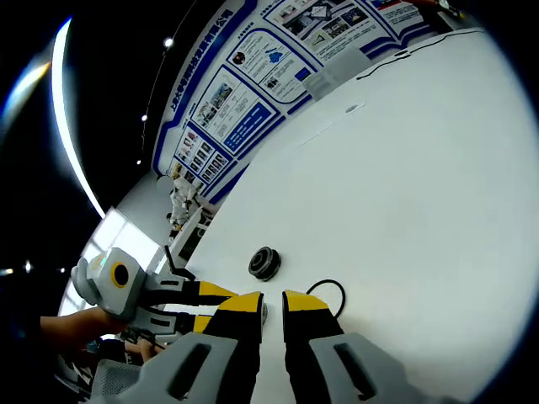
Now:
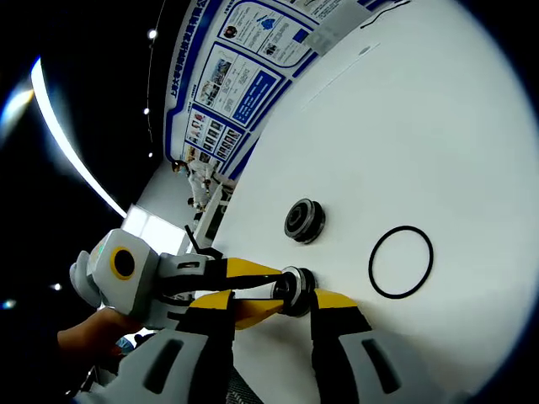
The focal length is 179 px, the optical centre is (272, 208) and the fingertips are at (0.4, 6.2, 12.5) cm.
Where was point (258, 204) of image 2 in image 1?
[232, 240]
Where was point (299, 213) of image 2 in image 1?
[260, 257]
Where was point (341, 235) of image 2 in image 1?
[289, 277]
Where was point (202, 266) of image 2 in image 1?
[180, 285]
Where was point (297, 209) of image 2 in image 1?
[260, 254]
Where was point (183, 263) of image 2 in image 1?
[165, 280]
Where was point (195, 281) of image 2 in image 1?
[174, 296]
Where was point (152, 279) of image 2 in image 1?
[139, 290]
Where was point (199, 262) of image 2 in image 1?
[178, 281]
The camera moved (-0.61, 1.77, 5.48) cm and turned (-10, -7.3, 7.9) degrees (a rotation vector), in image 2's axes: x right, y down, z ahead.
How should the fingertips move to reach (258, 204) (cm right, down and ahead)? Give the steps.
In image 1: (232, 240)
Lens distortion: small
Corrected for the turn = (232, 240) rotated by (10, 7.3, -7.9) degrees = (258, 212)
Disparity in y = 212 - 204 = 8 px, too small to triangulate
Depth ≈ 36.2 cm
Right of the camera = (x - centre x) × depth / focal length = (258 - 272) × 36.2 / 179 = -2.8 cm
Down from the camera = (y - centre y) × depth / focal length = (204 - 208) × 36.2 / 179 = -0.8 cm
From the fingertips = (right, down, depth) - fingertips = (-2.8, -0.8, 36.2) - (0.4, 6.2, 12.5) = (-3.2, -7.0, 23.7) cm
Between the fingers? no
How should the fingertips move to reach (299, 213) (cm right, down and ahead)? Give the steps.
In image 1: (260, 257)
Lens distortion: small
Corrected for the turn = (260, 257) rotated by (10, 7.3, -7.9) degrees = (287, 224)
Disparity in x = 287 - 299 = -12 px
Pixels from centre = 287 - 272 = 15 px
Depth = (focal length × move right - pixels from centre × move ahead) / disparity = (179 × (-0.61) - 15 × 5.48) / (-12) = (-109.19 - 82.2) / (-12) = -191.39 / (-12) = 15.9 cm
Right of the camera = (x - centre x) × depth / focal length = (299 - 272) × 15.9 / 179 = 2.4 cm
Down from the camera = (y - centre y) × depth / focal length = (213 - 208) × 15.9 / 179 = 0.4 cm
From the fingertips = (right, down, depth) - fingertips = (2.4, 0.4, 15.9) - (0.4, 6.2, 12.5) = (2.0, -5.8, 3.4) cm
Between the fingers? no
